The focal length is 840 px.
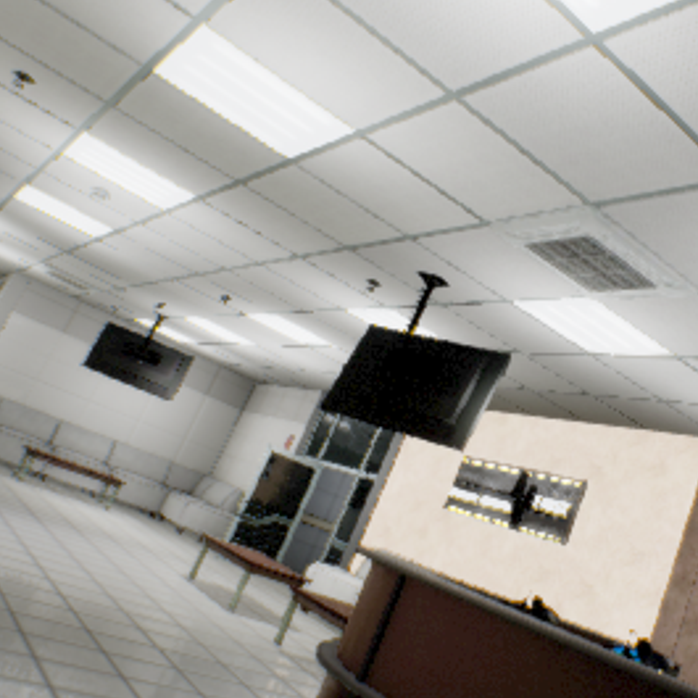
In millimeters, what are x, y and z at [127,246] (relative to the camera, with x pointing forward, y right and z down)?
(10900, -2469, -1244)

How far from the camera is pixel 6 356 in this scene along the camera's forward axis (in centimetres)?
1756

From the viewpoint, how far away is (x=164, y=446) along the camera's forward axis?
61.6 feet

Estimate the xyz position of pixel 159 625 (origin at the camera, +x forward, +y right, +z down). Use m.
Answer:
(7.39, -1.41, 2.21)

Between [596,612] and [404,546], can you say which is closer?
[596,612]

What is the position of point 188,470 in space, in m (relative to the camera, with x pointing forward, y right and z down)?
(18.83, -3.06, 2.49)

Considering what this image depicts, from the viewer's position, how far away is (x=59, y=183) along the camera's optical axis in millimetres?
9262

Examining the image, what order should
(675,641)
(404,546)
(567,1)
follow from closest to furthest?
(567,1), (675,641), (404,546)

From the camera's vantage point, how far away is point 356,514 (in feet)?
43.9

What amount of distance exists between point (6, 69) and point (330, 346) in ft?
19.4

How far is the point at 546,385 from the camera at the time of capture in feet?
28.6

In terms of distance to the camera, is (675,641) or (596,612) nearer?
(675,641)

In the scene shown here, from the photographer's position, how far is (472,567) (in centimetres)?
1030

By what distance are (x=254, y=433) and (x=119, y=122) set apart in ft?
39.9

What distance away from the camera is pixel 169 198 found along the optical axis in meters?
8.05

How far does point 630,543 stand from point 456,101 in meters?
5.81

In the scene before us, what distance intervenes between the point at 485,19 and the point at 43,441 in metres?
15.7

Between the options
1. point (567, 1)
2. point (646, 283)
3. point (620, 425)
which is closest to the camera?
point (567, 1)

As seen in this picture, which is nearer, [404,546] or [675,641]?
[675,641]

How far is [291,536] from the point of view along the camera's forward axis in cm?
1498

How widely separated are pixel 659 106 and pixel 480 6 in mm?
845

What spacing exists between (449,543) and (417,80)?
792cm

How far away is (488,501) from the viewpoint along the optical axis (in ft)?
34.5
